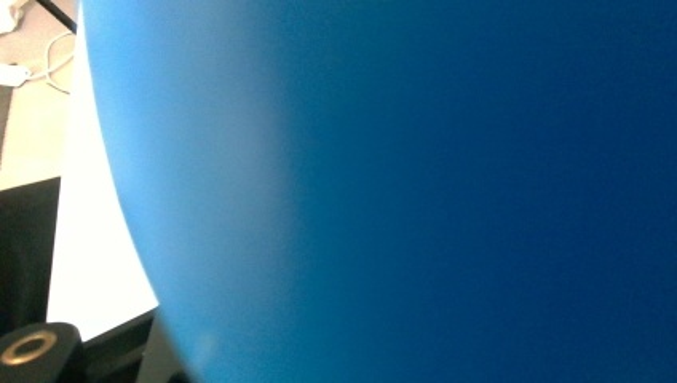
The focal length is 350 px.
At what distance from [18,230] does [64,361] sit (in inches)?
16.05

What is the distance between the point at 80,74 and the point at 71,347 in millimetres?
309

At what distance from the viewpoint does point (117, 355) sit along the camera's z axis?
6.6 cm

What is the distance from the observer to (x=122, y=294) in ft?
0.595

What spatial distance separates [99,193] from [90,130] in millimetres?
63

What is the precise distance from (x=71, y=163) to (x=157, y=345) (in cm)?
23.1

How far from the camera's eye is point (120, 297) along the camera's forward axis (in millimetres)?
180

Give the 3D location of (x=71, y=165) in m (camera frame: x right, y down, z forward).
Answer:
(-0.180, -0.017, 0.233)

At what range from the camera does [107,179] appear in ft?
0.735

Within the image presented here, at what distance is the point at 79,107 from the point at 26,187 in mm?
210

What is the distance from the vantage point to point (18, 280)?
34.1cm

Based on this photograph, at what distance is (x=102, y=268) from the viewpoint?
0.190 metres

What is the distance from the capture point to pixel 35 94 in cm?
130.3

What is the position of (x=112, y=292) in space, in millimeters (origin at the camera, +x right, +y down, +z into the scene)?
(-119, 54, 182)

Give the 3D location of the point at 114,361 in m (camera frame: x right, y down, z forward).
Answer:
(-0.043, 0.033, 0.066)

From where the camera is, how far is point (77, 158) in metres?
0.235

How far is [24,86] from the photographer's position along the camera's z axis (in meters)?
1.335

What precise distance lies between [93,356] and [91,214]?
179 millimetres
